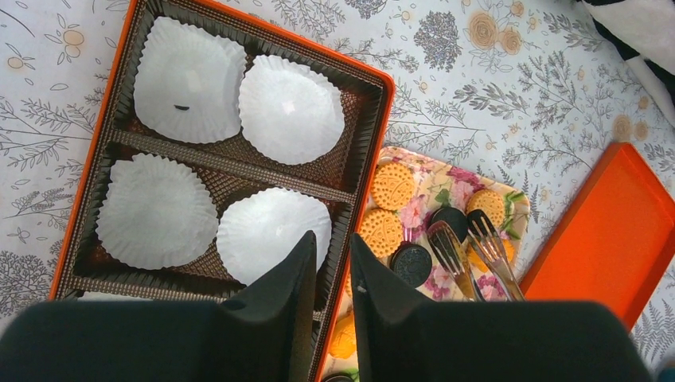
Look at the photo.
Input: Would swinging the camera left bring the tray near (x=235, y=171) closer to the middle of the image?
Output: yes
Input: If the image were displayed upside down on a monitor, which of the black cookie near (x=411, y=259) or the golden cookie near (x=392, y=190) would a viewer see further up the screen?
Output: the black cookie
